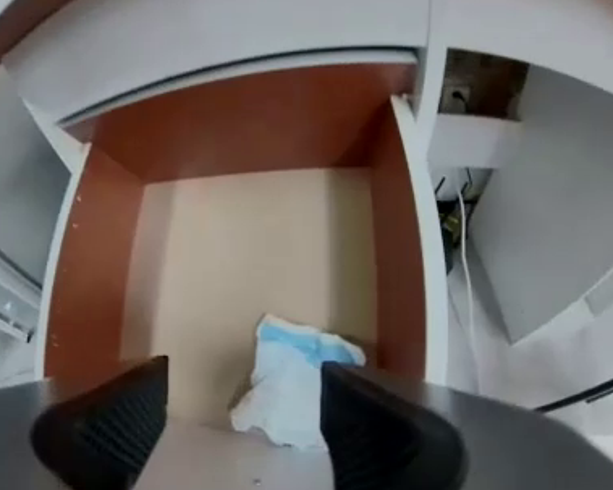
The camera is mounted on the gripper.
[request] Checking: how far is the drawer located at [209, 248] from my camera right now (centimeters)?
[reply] I'd estimate 24.6cm.
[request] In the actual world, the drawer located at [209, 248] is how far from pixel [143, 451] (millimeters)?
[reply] About 209mm, straight-line.
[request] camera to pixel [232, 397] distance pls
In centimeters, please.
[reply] 21.2cm from the camera.
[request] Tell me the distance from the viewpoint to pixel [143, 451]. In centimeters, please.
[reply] Estimated at 5.6cm.
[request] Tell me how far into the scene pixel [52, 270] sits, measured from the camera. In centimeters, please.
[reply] 13.5cm.
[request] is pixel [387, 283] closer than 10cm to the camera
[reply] No
